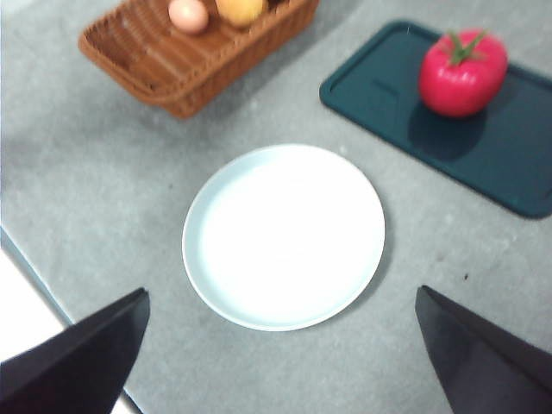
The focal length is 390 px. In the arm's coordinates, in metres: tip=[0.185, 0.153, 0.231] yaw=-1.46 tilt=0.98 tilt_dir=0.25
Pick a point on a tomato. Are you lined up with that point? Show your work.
Tomato: at (462, 71)
Spot straight below the gripper: (334, 401)
Gap right in the image ≈ 0.138 m
Gap up in the image ≈ 0.257 m
Image right, in the arm's axes = (cos(yaw), sin(yaw)) = (cos(-1.46), sin(-1.46)) = (0.111, -0.994)
Image up, in the arm's axes = (-sin(yaw), cos(yaw)) = (0.994, 0.111)
Move = gap right × image right + gap up × image up = 0.138 × (0.111, -0.994) + 0.257 × (0.994, 0.111) = (0.271, -0.109) m
New position = tip + move = (0.185, 0.153) + (0.271, -0.109) = (0.456, 0.044) m
Distance to move = √(0.271² + (-0.109)²) = 0.292 m
Lined up (within 0.02 m)? 0.292 ≥ 0.02, so no
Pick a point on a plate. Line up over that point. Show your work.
Plate: at (285, 233)
Spot straight below the gripper: (334, 401)
Gap right in the image ≈ -0.036 m
Gap up in the image ≈ 0.141 m
Image right, in the arm's axes = (cos(yaw), sin(yaw)) = (cos(-1.46), sin(-1.46)) = (0.111, -0.994)
Image up, in the arm's axes = (-sin(yaw), cos(yaw)) = (0.994, 0.111)
Move = gap right × image right + gap up × image up = -0.036 × (0.111, -0.994) + 0.141 × (0.994, 0.111) = (0.136, 0.051) m
New position = tip + move = (0.185, 0.153) + (0.136, 0.051) = (0.321, 0.204) m
Distance to move = √(0.136² + 0.051²) = 0.145 m
Lined up to begin with (within 0.02 m)? 0.145 ≥ 0.02, so no
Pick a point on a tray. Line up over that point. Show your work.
Tray: at (497, 150)
Spot straight below the gripper: (334, 401)
Gap right in the image ≈ 0.171 m
Gap up in the image ≈ 0.214 m
Image right, in the arm's axes = (cos(yaw), sin(yaw)) = (cos(-1.46), sin(-1.46)) = (0.111, -0.994)
Image up, in the arm's axes = (-sin(yaw), cos(yaw)) = (0.994, 0.111)
Move = gap right × image right + gap up × image up = 0.171 × (0.111, -0.994) + 0.214 × (0.994, 0.111) = (0.232, -0.146) m
New position = tip + move = (0.185, 0.153) + (0.232, -0.146) = (0.417, 0.007) m
Distance to move = √(0.232² + (-0.146)²) = 0.274 m
Lined up to begin with (within 0.02 m)? 0.274 ≥ 0.02, so no
